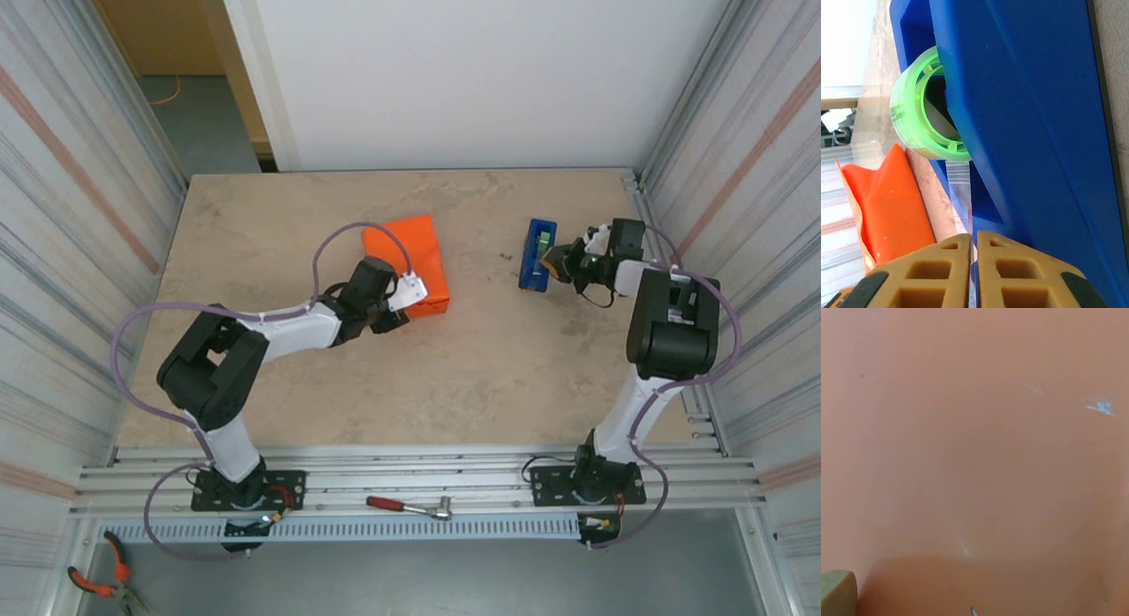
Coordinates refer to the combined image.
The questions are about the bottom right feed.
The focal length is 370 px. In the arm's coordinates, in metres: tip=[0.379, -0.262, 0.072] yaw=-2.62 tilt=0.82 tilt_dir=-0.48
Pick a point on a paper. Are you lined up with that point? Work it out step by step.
Paper: pixel (971, 415)
Where the gripper would land if it went straight down: (988, 583)
Gap right in the image ~ 0.007 m (as if seen from straight overhead; perspective puts the point's pixel left of the landing spot)
Gap up in the image ~ 0.039 m
Image right, in the arm's axes = (cos(yaw), sin(yaw)) = (cos(-2.62), sin(-2.62)) = (-0.867, -0.498)
Image up, in the arm's axes = (-sin(yaw), cos(yaw)) = (0.498, -0.867)
Move = gap right * image right + gap up * image up = 0.007 * (-0.867, -0.498) + 0.039 * (0.498, -0.867) = (0.013, -0.037) m
Target = tip + move = (0.379, -0.262) + (0.013, -0.037) = (0.392, -0.299) m
Distance to move = sqrt(0.013**2 + (-0.037)**2) = 0.039 m
Lined up (within 0.02 m)? 0.039 >= 0.02, so no
